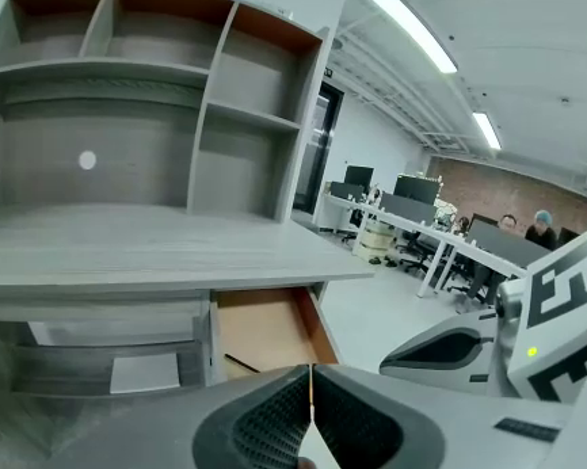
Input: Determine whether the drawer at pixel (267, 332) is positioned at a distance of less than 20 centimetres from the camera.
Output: No
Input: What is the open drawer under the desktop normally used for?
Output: It is normally used for storing small items such as stationery or papers.
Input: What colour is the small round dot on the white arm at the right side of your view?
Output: Yellow-green
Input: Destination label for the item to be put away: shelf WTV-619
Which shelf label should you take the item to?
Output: The item should go to shelf WTV-619.
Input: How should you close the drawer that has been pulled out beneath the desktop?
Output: Push its front gently and straight in.
